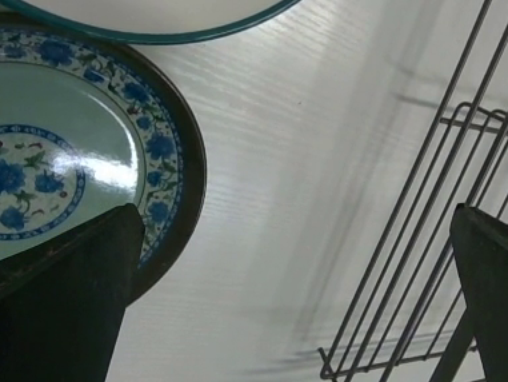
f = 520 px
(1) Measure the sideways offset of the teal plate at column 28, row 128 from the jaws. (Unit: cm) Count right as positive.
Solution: -10.8
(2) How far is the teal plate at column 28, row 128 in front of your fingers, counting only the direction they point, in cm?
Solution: 5.9
